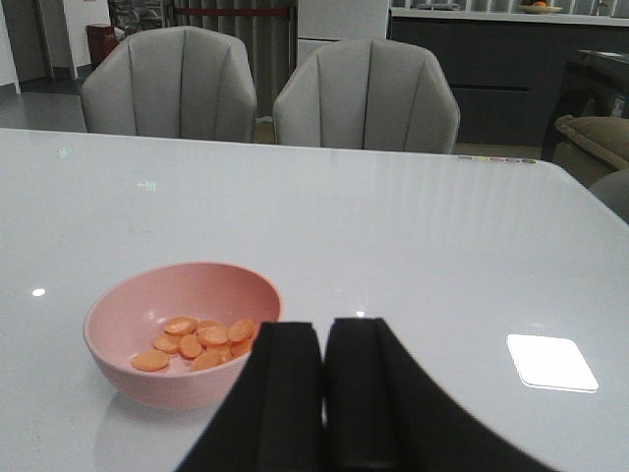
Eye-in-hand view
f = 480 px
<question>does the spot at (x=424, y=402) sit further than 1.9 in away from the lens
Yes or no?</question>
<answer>Yes.</answer>
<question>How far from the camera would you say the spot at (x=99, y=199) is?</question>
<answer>Roughly 67.0 cm.</answer>
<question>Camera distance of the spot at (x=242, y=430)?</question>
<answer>Roughly 7.8 cm.</answer>
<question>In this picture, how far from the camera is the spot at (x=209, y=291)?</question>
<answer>Roughly 39.2 cm.</answer>
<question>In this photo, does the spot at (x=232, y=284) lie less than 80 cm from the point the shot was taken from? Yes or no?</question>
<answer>Yes.</answer>
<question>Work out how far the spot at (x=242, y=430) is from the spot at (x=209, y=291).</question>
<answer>Roughly 32.3 cm.</answer>
